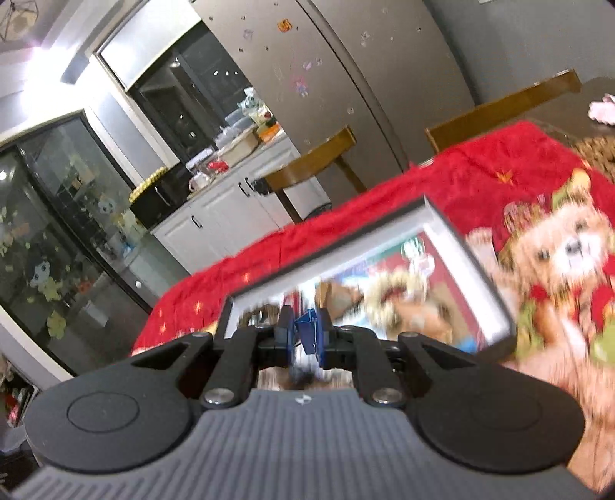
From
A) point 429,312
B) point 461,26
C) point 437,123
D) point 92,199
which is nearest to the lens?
point 429,312

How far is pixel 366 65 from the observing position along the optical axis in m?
1.085

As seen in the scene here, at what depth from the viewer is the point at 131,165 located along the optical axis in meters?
2.129

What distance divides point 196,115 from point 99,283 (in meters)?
1.471

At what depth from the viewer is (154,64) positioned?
1755 millimetres

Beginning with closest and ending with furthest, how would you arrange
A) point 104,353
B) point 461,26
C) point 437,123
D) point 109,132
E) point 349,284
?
point 349,284, point 461,26, point 437,123, point 104,353, point 109,132

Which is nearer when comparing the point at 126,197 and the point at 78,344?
the point at 78,344

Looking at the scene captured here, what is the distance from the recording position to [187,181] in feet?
6.710

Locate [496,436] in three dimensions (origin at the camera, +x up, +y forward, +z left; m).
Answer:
(-0.037, 0.036, -0.037)

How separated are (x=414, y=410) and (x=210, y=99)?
233.9 cm

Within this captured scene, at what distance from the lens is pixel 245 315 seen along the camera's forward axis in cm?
37.6

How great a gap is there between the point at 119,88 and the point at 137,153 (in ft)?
2.044

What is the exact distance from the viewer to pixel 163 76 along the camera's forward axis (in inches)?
72.08

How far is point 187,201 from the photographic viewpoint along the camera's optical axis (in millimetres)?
1887

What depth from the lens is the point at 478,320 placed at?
20.6cm

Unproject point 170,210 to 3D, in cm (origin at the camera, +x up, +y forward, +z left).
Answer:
(24.9, 195.0, 98.6)

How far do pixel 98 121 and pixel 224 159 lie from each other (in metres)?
1.391

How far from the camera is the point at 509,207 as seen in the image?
274 mm

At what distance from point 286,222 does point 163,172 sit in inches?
40.52

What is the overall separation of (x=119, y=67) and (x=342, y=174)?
2.104 m

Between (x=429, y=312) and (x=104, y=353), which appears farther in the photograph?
(x=104, y=353)

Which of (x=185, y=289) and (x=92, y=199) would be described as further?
(x=92, y=199)

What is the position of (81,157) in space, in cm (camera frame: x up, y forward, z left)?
(71.7, 175.1, 183.3)
